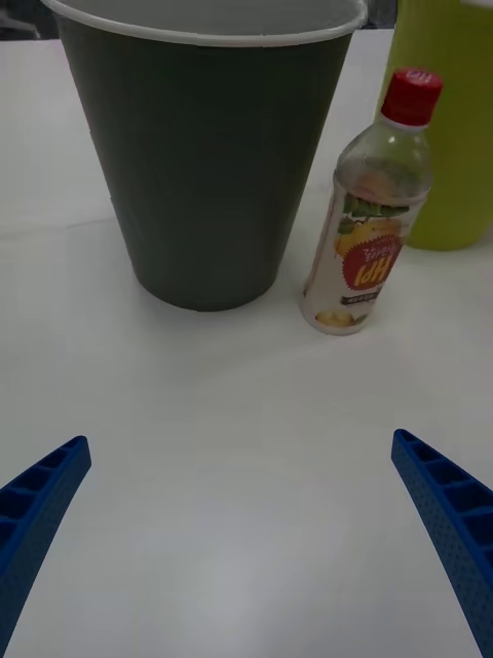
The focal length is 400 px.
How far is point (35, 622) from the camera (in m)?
0.237
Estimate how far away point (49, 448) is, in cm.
30.1
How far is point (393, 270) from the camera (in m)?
0.449
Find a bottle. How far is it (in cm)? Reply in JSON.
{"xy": [379, 188], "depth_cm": 27.2}
